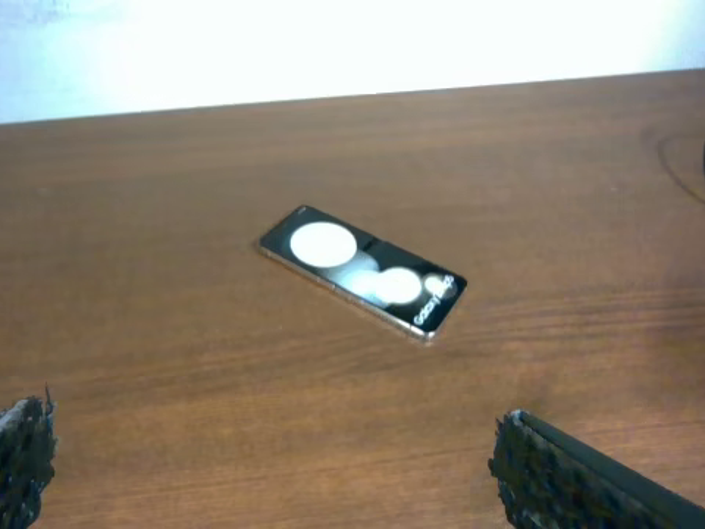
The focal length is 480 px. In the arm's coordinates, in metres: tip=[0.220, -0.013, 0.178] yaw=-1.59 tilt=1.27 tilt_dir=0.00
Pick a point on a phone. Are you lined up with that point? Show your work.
Phone: at (378, 274)
Spot straight below the gripper: below the picture
Error right in the picture: about 0.070 m
Error up in the picture: about 0.230 m
Picture right, in the arm's axes = (cos(yaw), sin(yaw)) = (cos(-1.59), sin(-1.59)) = (-0.019, -1.000)
Picture up, in the arm's axes = (-sin(yaw), cos(yaw)) = (1.000, -0.019)
Move = error right * picture right + error up * picture up = 0.070 * (-0.019, -1.000) + 0.230 * (1.000, -0.019) = (0.229, -0.074) m
Goal = tip + move = (0.220, -0.013) + (0.229, -0.074) = (0.449, -0.087) m
Distance to move = sqrt(0.229^2 + (-0.074)^2) = 0.241 m
Lined up (within 0.02 m)? 0.241 >= 0.02, so no
